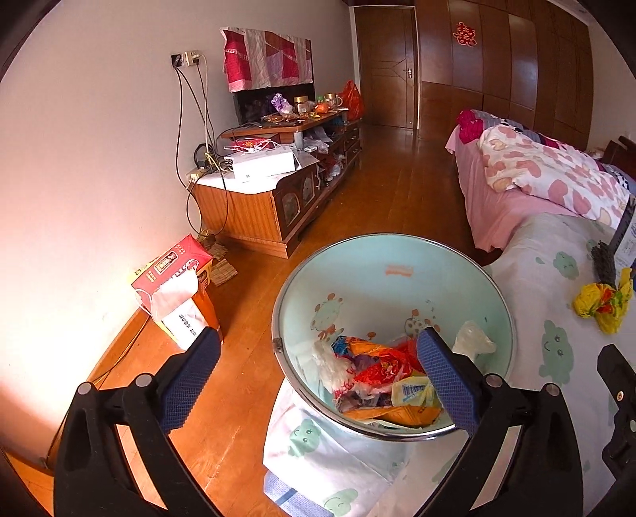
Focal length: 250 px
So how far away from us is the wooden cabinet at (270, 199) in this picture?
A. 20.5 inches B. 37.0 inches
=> B
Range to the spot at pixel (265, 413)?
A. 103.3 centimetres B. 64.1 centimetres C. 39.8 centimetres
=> B
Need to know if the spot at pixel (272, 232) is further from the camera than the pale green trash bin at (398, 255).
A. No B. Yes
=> B
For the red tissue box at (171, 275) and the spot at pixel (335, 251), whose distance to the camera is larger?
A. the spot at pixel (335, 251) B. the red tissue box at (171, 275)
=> B
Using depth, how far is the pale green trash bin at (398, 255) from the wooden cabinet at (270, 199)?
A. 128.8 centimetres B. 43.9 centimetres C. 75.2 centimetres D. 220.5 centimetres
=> C
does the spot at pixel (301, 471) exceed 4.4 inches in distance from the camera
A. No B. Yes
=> B
